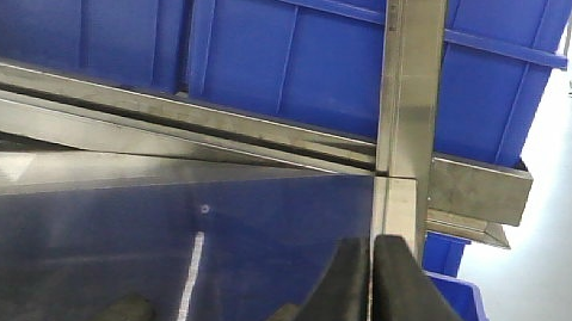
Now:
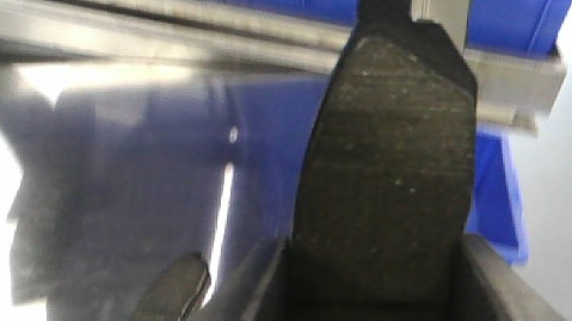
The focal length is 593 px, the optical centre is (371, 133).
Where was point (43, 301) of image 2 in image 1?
out of view
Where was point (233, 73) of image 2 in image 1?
[202, 163]
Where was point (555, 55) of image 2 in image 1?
[521, 169]
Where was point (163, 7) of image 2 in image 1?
[138, 105]
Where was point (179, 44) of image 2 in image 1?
[150, 139]
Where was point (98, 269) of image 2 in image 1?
[29, 312]
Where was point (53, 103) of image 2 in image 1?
[10, 180]
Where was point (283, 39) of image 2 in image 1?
[256, 140]
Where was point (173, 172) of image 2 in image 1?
[128, 236]
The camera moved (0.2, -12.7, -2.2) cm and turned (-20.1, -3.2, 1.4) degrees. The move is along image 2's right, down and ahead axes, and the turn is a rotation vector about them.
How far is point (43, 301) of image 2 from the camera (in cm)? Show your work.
Match in image 1: out of view, so can't triangulate
Depth by eye ~ 43.6 cm
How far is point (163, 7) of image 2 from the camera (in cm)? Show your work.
Match in image 1: (138, 105)
Lens distortion: small
Corrected for the turn = (138, 105) rotated by (20.1, 3.2, -1.4) degrees = (155, -107)
Disparity in y = -107 - 7 = -114 px
Pixels from centre = -107 - 133 = -240 px
Depth = (focal length * move down - pixels from centre * move ahead) / disparity = (593 * (-12.7) - (-240) * (-2.2)) / (-114) = (-7531.1 - 528) / (-114) = -8059.1 / (-114) = 70.7 cm
